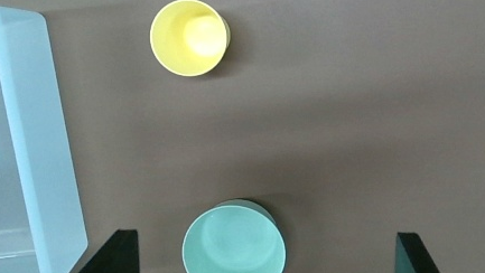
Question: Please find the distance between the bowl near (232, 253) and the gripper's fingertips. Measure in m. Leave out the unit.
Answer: 0.424

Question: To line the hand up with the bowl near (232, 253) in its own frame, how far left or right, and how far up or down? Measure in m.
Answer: left: 0.072, down: 0.197

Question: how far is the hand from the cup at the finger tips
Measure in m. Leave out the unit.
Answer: 0.377

